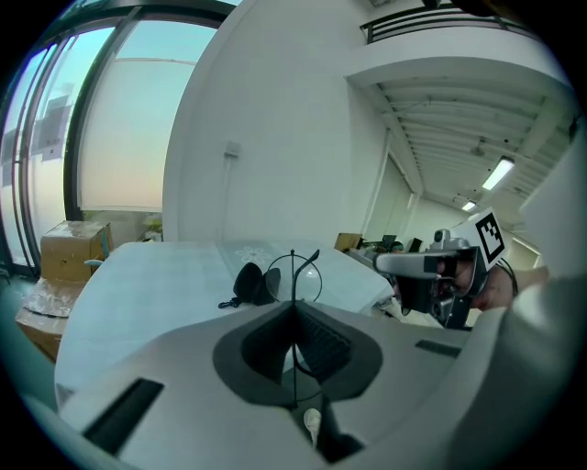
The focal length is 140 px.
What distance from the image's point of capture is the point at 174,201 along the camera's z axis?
623 millimetres

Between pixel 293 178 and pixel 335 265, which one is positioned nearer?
pixel 335 265

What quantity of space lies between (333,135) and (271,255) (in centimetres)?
117.2

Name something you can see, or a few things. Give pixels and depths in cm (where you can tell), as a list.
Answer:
- glasses (296,279)
- case (249,283): 38.4 cm

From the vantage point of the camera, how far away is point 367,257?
5.732 feet

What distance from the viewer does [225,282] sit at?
0.389 m

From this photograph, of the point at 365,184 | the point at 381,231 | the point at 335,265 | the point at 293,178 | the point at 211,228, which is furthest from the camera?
the point at 381,231

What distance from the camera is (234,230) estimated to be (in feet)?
2.987

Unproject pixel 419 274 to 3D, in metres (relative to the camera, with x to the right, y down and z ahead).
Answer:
(0.153, 0.049, 0.129)

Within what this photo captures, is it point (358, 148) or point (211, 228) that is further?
point (358, 148)

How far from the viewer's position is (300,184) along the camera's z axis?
107.5cm

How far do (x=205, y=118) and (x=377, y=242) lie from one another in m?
3.650

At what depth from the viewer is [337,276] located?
0.577 m

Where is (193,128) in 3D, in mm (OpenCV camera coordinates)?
(-535, -569, 547)

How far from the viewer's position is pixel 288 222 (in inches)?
45.02

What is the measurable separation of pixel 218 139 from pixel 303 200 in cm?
76.3

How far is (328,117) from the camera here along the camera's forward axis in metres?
0.965

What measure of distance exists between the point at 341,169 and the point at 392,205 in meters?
2.416
